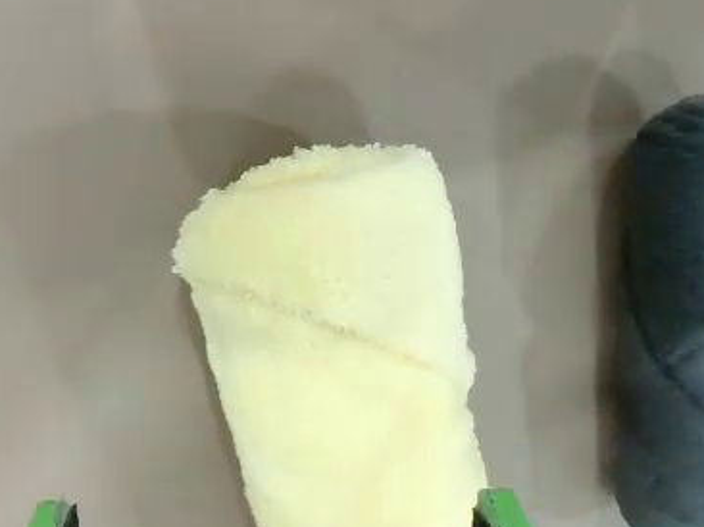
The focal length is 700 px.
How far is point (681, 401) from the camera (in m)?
0.256
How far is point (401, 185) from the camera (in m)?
0.179
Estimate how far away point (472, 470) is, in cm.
21.3
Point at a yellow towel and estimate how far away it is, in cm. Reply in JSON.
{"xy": [335, 404], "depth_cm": 18.6}
